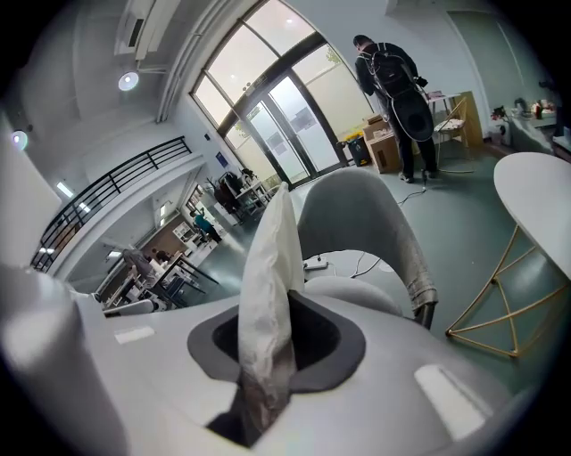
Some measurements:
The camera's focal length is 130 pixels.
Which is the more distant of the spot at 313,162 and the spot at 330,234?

I think the spot at 313,162.

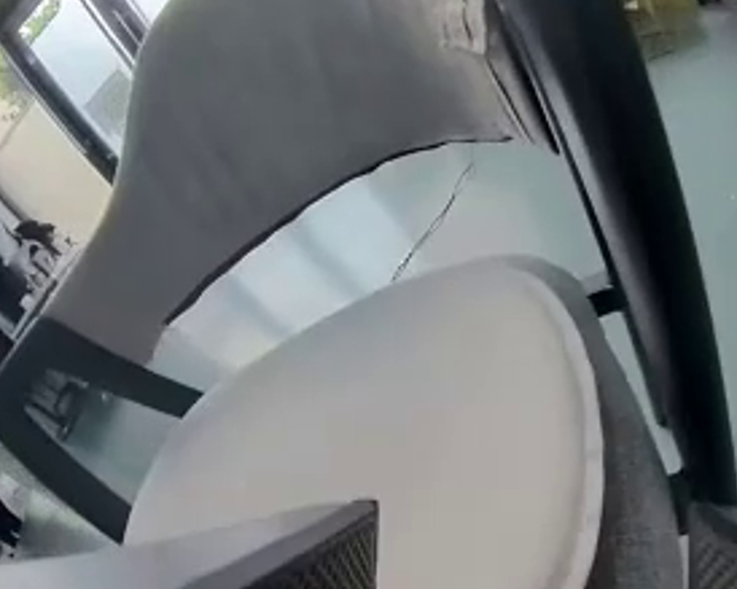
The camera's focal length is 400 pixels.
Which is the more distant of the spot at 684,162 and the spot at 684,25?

I think the spot at 684,25.

